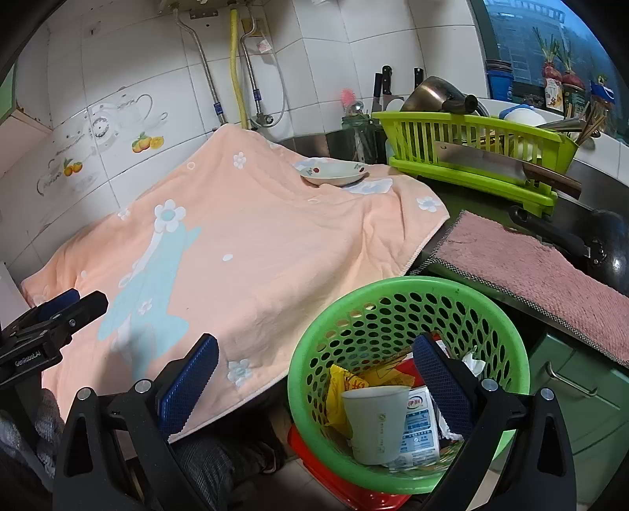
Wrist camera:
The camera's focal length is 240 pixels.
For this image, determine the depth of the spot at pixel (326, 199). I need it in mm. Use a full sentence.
The distance between the lens and the spot at pixel (326, 199) is 499 mm.
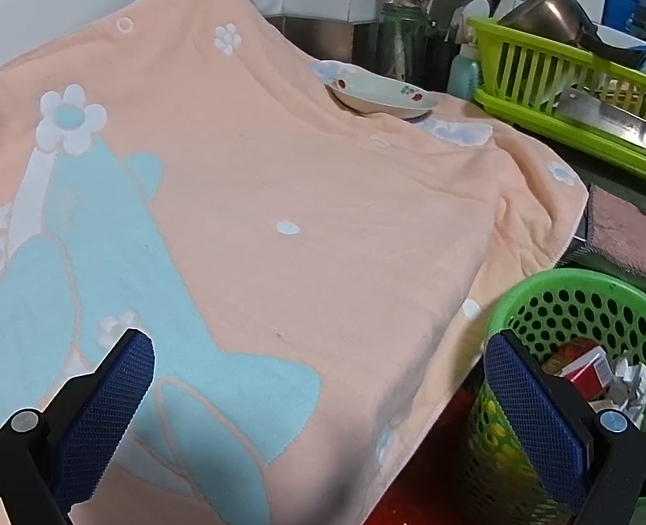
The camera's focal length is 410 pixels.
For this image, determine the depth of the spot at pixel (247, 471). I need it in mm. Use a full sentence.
The distance between the lens and the spot at pixel (247, 471) is 197 mm.
